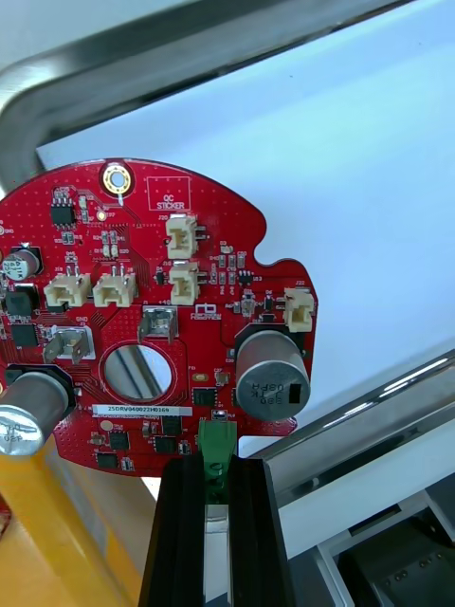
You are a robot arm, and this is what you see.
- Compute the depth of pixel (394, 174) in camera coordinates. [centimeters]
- 21.4 cm
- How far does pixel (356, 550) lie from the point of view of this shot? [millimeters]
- 522 mm
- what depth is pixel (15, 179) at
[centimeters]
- 15.8 cm
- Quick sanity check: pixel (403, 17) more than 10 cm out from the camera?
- yes
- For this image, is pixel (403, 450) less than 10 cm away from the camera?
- no
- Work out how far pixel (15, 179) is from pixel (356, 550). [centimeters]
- 61.9 cm
